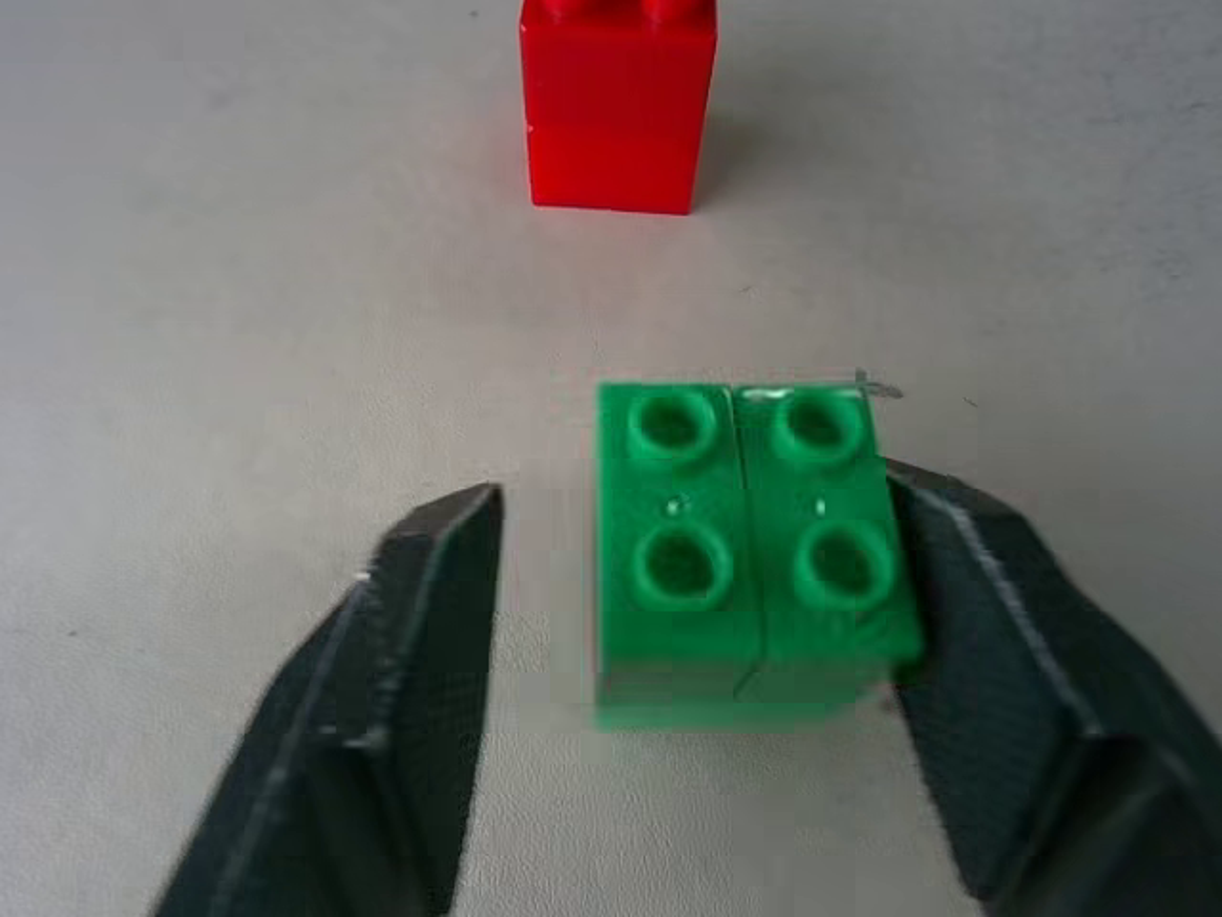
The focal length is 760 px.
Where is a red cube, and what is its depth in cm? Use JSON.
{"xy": [617, 71], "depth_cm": 11.9}
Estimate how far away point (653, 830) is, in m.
0.096
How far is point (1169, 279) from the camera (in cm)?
13.8
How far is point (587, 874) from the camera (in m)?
0.094
